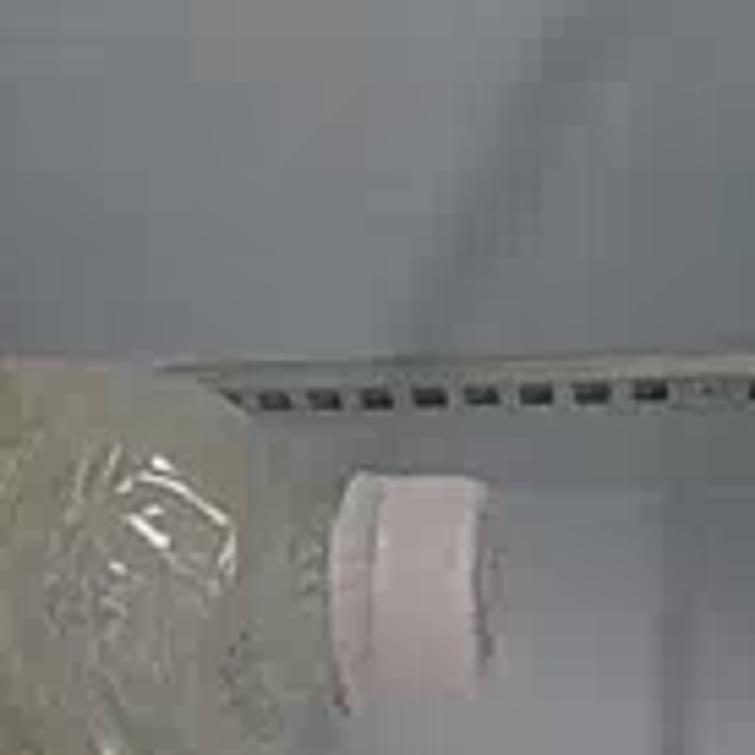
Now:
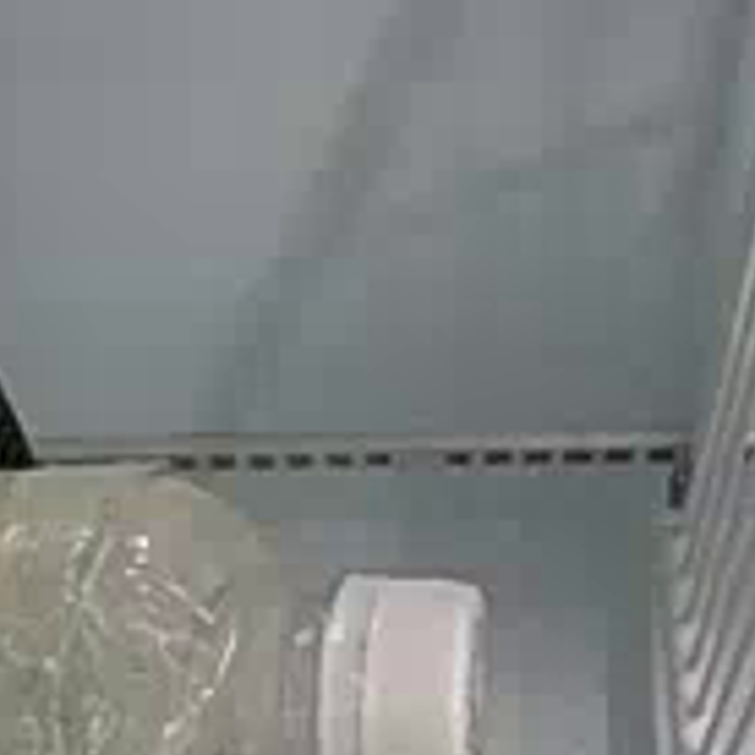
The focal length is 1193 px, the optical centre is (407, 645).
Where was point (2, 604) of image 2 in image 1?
moved
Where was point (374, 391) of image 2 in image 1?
[660, 280]
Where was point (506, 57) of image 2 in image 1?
out of view
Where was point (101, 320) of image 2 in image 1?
[279, 169]
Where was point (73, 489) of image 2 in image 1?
moved
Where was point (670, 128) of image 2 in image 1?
out of view
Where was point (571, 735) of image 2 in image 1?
out of view
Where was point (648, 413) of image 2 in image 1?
out of view
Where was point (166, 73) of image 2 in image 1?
out of view
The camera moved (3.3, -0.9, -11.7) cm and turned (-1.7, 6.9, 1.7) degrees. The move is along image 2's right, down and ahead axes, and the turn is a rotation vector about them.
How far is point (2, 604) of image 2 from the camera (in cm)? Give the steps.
Match in image 1: it moved, so can't triangulate
Depth by eye ≈ 13.6 cm
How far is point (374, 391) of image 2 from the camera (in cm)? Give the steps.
Match in image 1: (660, 280)
Lens distortion: small
Corrected for the turn = (660, 280) rotated by (1.7, -6.9, -1.7) degrees = (503, 242)
Disparity in y = 242 - 391 = -149 px
Pixels from centre = 242 - 645 = -403 px
Depth = (focal length * move down - pixels from centre * move ahead) / disparity = (1193 * (-0.9) - (-403) * (-11.7)) / (-149) = (-1073.7 - 4715.1) / (-149) = -5788.8 / (-149) = 38.9 cm
